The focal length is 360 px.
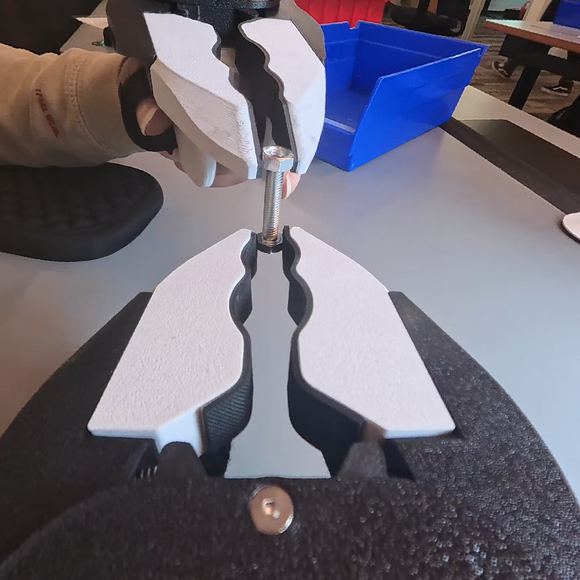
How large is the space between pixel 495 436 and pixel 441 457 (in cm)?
1.1

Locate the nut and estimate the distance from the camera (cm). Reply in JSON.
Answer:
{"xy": [270, 247], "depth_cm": 13.0}

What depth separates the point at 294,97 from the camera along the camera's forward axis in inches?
4.61

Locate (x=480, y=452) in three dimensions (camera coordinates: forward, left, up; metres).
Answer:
(0.065, -0.031, -0.026)

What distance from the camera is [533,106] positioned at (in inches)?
122.90

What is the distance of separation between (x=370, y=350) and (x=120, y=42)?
141 millimetres

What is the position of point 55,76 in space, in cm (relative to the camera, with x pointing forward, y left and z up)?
(24.9, 17.7, 16.2)

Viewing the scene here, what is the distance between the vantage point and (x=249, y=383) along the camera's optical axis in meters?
0.07

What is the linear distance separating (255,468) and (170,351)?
0.12m

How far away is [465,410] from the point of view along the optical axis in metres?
0.07

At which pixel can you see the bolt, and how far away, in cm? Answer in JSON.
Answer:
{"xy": [272, 198], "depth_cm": 11.8}

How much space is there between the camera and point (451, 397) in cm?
7.3

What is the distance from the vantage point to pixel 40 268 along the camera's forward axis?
9.91 inches

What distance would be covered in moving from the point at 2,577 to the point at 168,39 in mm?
153

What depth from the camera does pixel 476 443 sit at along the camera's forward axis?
6.6 cm

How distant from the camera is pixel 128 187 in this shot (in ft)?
0.99
